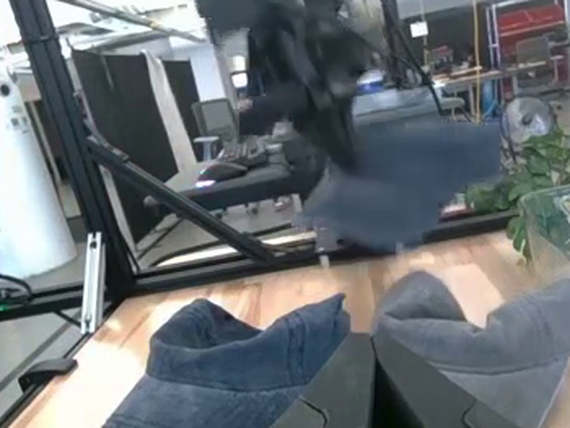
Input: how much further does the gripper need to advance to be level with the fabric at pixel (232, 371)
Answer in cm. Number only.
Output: 21.0
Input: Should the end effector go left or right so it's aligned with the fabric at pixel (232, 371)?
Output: left
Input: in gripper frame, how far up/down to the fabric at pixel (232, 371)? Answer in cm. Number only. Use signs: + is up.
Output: -13.6
